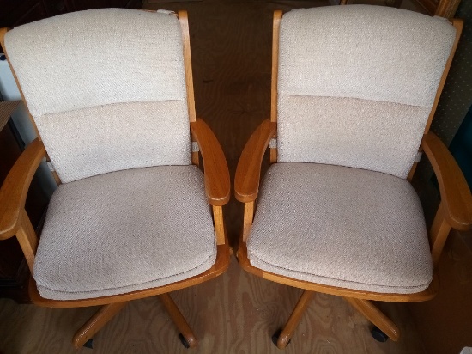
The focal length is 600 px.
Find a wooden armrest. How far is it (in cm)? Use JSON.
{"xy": [212, 164], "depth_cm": 171.9}
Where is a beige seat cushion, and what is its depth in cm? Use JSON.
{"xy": [341, 228], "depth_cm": 167.9}
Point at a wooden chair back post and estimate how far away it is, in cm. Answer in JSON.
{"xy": [441, 85], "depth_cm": 176.5}
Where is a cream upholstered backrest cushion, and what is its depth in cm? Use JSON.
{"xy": [105, 89], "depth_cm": 180.6}
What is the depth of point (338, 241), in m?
1.647
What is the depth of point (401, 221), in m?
1.713
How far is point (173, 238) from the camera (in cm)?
166.9
